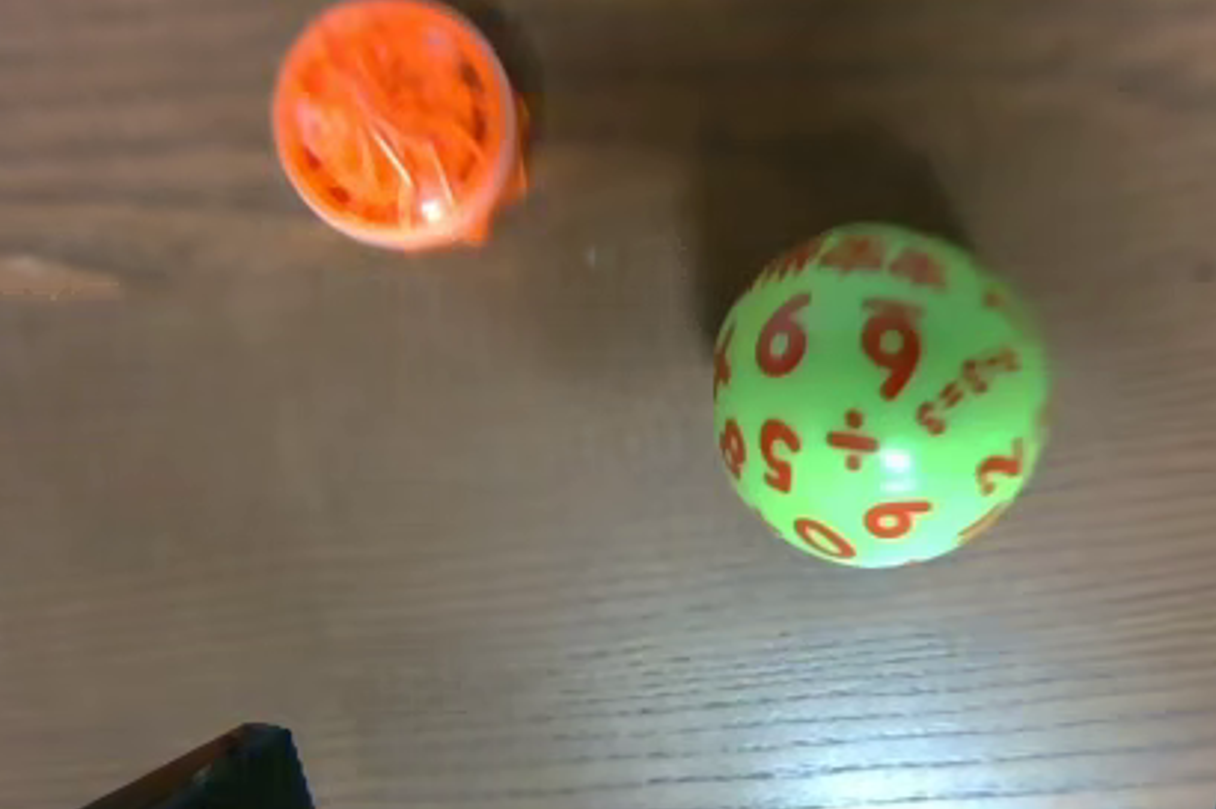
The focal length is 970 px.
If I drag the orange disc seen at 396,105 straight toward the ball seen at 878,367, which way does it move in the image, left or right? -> Right.
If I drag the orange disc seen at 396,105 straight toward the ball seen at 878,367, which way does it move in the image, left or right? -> Right.
